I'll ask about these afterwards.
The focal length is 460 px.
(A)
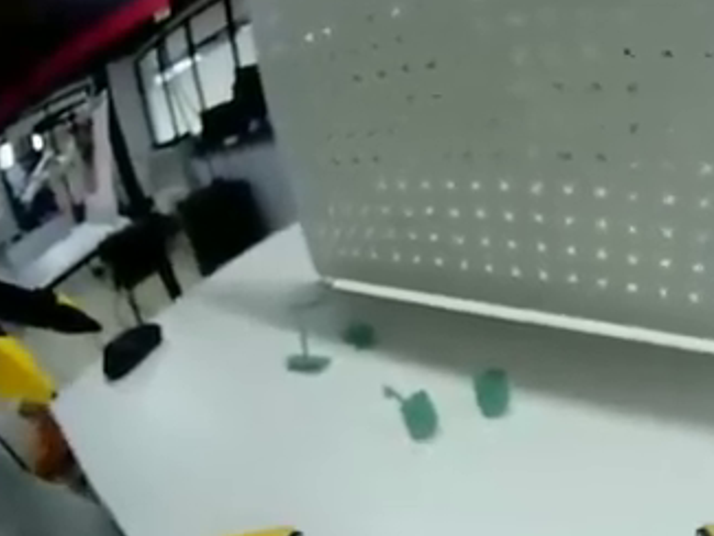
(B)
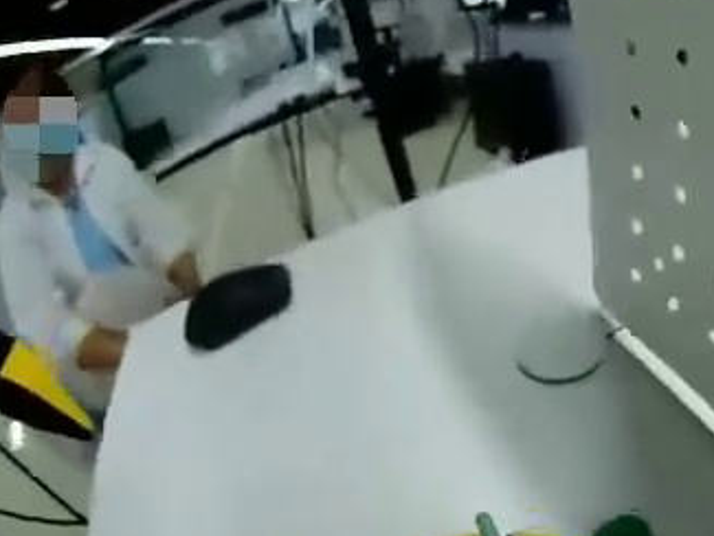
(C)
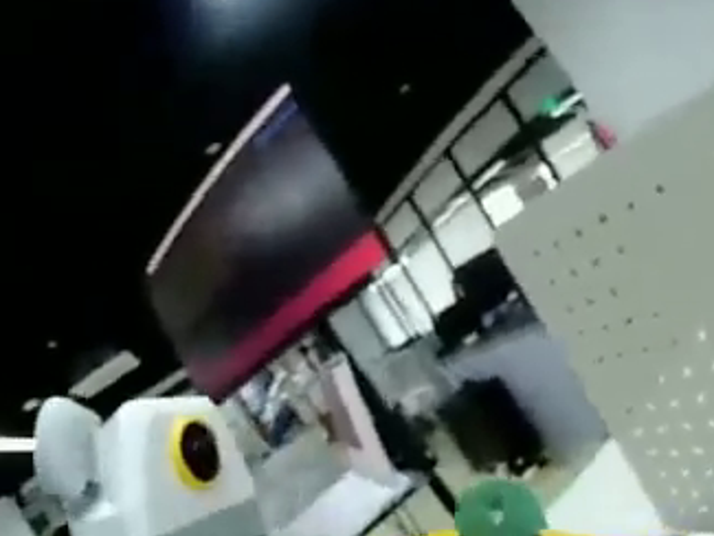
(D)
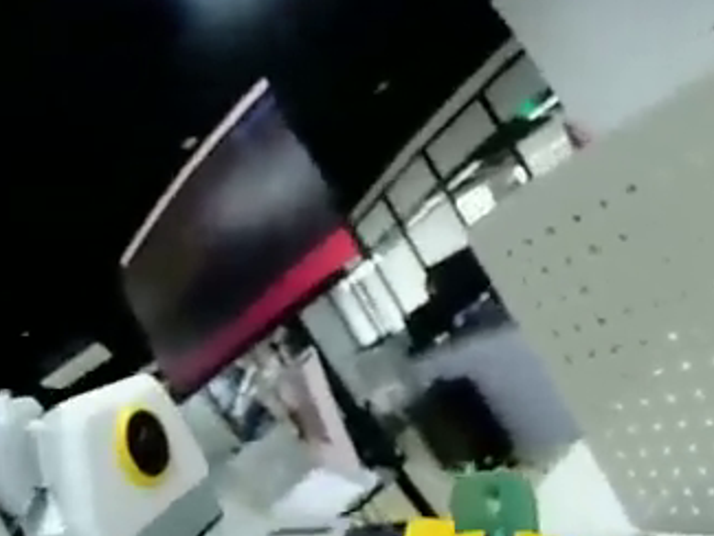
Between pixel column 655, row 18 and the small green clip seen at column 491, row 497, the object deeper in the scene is pixel column 655, row 18.
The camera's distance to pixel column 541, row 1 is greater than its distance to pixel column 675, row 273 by 2221 mm.
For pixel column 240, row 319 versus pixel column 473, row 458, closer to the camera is pixel column 240, row 319.
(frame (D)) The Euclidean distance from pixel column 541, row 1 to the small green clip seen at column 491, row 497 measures 3129 mm.
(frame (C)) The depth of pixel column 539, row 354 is 2201 mm.
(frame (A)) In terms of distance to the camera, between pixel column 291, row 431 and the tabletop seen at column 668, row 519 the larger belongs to pixel column 291, row 431.
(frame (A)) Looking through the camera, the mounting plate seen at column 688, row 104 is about 228 mm away.
